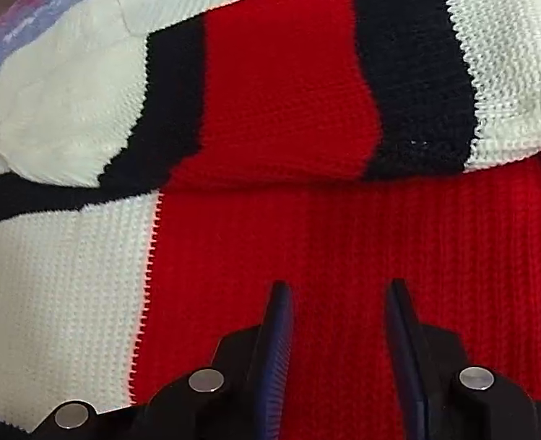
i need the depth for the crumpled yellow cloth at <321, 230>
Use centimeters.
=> I can't see the crumpled yellow cloth here.
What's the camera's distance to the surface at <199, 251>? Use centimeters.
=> approximately 22.2 centimeters
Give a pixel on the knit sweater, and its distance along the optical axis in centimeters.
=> <333, 105>, 20.6 centimeters
